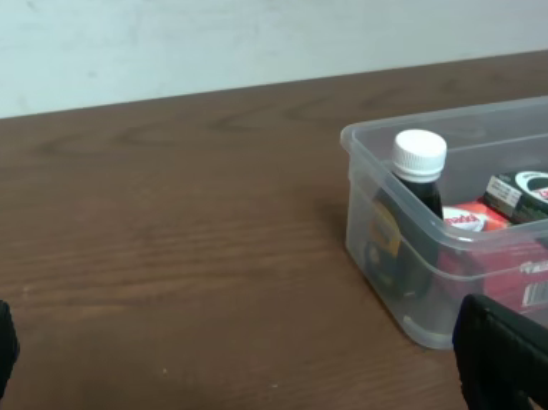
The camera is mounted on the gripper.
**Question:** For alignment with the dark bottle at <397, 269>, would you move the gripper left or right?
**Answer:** right

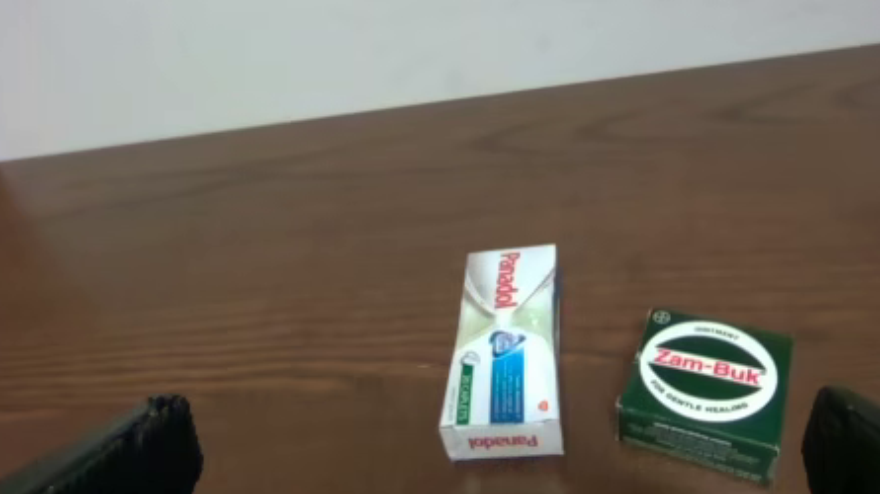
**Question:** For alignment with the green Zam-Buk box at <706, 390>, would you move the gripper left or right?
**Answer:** right

